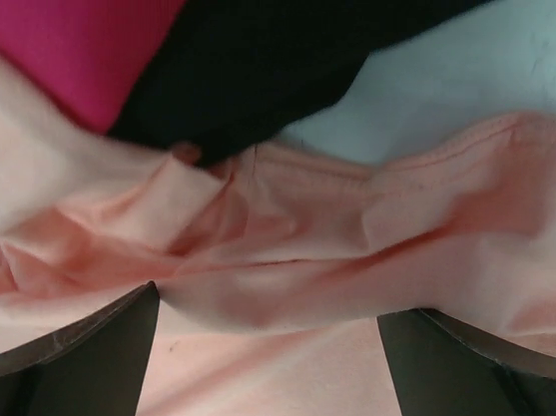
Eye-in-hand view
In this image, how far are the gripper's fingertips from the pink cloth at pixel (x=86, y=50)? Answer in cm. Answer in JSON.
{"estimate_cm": 9.8}
